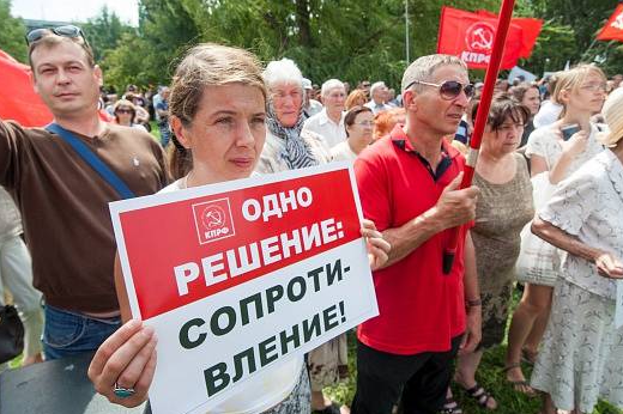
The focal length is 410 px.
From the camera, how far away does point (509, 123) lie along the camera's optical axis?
8.47ft

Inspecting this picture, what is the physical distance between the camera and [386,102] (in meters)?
9.17

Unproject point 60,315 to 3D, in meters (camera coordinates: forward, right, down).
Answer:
(1.89, -1.13, 0.49)

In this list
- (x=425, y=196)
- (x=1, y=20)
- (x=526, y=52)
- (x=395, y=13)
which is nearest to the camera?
(x=425, y=196)

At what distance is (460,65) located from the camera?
6.25ft

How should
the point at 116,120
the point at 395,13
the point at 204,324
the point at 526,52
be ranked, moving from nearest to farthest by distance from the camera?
1. the point at 204,324
2. the point at 116,120
3. the point at 526,52
4. the point at 395,13

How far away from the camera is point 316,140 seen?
11.0ft

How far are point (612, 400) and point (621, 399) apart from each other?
46 millimetres

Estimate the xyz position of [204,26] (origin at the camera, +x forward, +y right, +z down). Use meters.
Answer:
(15.81, -4.12, -6.96)

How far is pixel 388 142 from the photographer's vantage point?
1.89 meters

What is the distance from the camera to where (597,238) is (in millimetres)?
2124

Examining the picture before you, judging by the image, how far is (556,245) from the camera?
221 cm

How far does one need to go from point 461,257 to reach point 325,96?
148 inches

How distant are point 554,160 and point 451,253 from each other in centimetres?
219

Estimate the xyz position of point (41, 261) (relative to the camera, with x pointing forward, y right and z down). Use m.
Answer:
(1.79, -1.15, 0.23)

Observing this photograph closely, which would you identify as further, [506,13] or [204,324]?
[506,13]

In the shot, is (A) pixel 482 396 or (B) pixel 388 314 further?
(A) pixel 482 396

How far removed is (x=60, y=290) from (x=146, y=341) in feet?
3.65

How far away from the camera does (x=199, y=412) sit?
1065mm

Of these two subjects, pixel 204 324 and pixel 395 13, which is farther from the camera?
pixel 395 13

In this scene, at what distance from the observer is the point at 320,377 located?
2.74 metres

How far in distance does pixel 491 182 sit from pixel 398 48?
1629 cm

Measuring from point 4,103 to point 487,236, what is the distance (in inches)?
147
